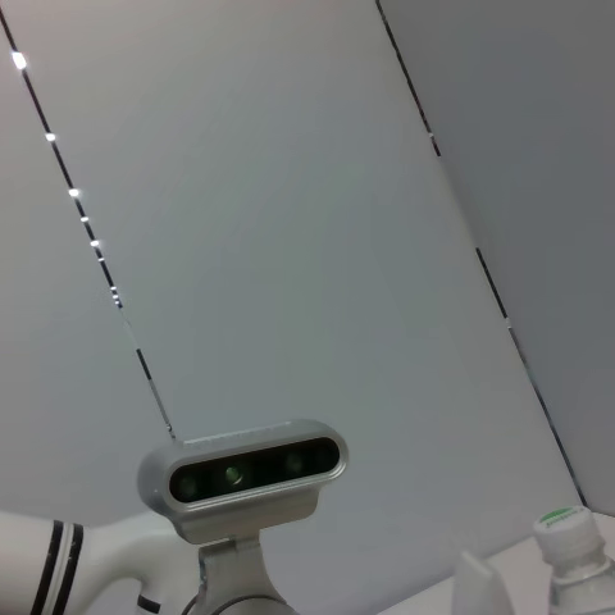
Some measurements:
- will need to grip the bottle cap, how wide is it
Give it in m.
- Approx. 0.030 metres
